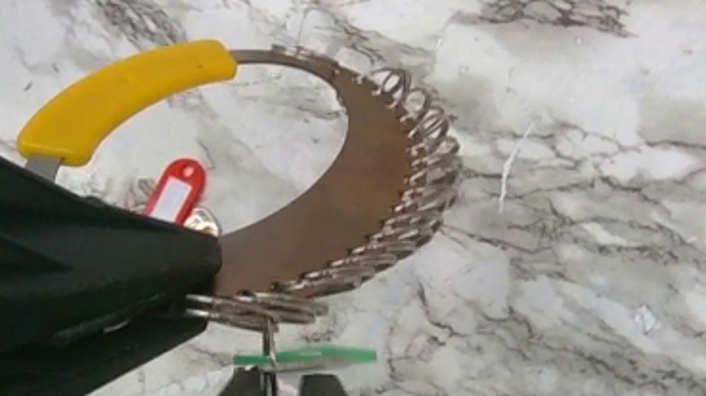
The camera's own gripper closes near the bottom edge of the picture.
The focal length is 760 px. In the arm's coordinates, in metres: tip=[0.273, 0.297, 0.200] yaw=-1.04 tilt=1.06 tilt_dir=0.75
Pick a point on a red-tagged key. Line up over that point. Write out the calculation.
Red-tagged key: at (180, 186)
Spot straight below the gripper: (450, 391)
Error right in the image ≈ -0.126 m
Error up in the image ≈ 0.101 m
Image right, in the arm's axes = (cos(yaw), sin(yaw)) = (cos(-1.04), sin(-1.04)) = (0.506, -0.862)
Image up, in the arm's axes = (-sin(yaw), cos(yaw)) = (0.862, 0.506)
Move = error right * image right + error up * image up = -0.126 * (0.506, -0.862) + 0.101 * (0.862, 0.506) = (0.023, 0.160) m
Goal = tip + move = (0.273, 0.297) + (0.023, 0.160) = (0.296, 0.457) m
Distance to move = sqrt(0.023^2 + 0.160^2) = 0.162 m
Lined up already (within 0.02 m)? 0.162 >= 0.02, so no
